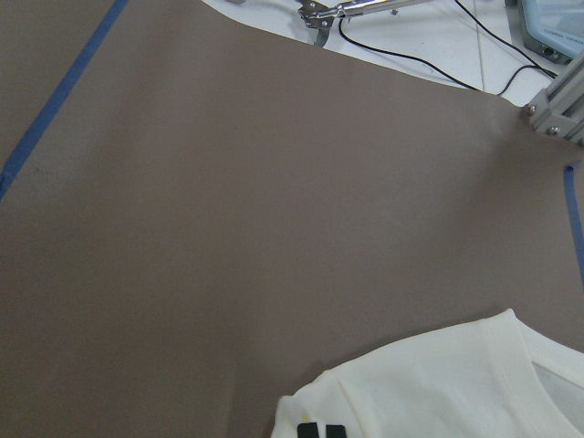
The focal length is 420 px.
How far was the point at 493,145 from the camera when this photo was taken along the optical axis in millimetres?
363

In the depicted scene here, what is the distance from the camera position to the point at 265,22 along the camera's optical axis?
1.786 ft

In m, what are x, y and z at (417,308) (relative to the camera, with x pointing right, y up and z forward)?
(0.080, -0.056, 0.271)

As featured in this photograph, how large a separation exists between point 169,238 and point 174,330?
5.7cm

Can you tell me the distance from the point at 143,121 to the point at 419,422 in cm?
25.9

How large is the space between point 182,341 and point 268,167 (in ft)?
0.434

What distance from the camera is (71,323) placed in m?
0.222

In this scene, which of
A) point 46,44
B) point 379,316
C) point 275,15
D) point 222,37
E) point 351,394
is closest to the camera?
point 351,394

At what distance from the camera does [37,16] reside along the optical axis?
32.3cm

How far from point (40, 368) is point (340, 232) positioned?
0.187m

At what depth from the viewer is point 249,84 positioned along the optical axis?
1.103 feet

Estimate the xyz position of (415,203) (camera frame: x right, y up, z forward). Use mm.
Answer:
(91, 13, 313)

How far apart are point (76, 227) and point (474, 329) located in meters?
0.253

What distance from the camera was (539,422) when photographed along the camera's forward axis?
0.251m

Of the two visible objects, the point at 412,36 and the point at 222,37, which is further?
the point at 412,36

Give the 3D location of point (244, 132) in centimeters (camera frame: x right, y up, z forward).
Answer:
(-3.5, 6.5, 31.1)

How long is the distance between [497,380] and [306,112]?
228mm

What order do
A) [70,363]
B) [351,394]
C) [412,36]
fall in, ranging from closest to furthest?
1. [70,363]
2. [351,394]
3. [412,36]

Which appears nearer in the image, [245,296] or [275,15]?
[245,296]

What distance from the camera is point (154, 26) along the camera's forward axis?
0.345 metres

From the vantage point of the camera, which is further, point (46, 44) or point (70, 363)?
point (46, 44)

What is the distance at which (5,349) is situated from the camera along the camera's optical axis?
0.687 feet

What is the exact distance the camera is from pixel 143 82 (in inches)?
12.34
